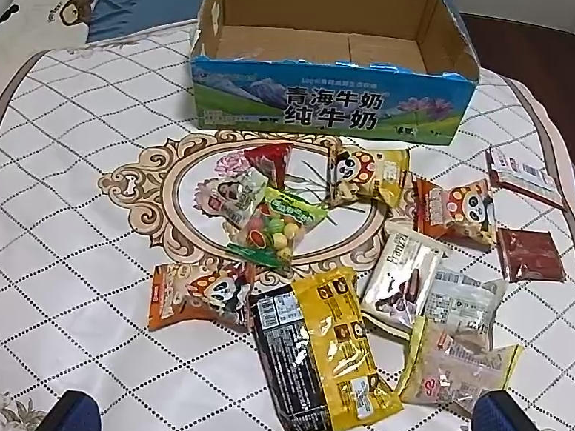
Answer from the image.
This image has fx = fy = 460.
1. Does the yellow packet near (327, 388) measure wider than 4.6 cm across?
yes
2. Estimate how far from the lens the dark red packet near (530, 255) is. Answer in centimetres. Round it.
47 cm
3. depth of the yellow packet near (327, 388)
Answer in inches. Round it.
16 in
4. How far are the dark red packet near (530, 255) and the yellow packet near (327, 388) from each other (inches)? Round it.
11 in
